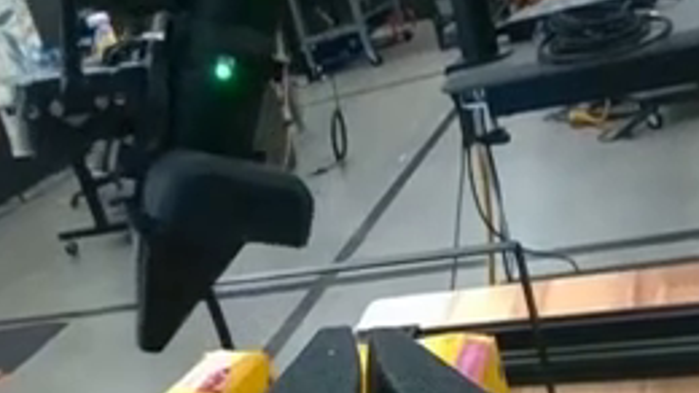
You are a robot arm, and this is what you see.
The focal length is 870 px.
Work out how far pixel x=549, y=146 is from the camera's viewpoint. Give it in centimeters. Answer in a sentence. From the look of it, pixel x=549, y=146 is 412 cm from the camera.
Who's farther from the camera here, pixel x=391, y=84 or pixel x=30, y=343? Answer in a sentence. Between pixel x=391, y=84 and pixel x=30, y=343, the greater distance from the camera belongs to pixel x=391, y=84.
How far is pixel x=391, y=84 away from pixel x=549, y=146 in centimeters? Answer in a sentence. Pixel x=391, y=84 and pixel x=549, y=146 sit about 193 cm from each other.
Give the depth of pixel x=213, y=224 relative to the camera. Give it in centimeters. Answer in a sentence. The z-distance from the camera to pixel x=213, y=224 is 32 cm.
Work out how far pixel x=375, y=74 is from the camera's viewpoint. Give it in centimeters. Answer in a sentence. From where the picture was taken, pixel x=375, y=74 is about 581 cm away.
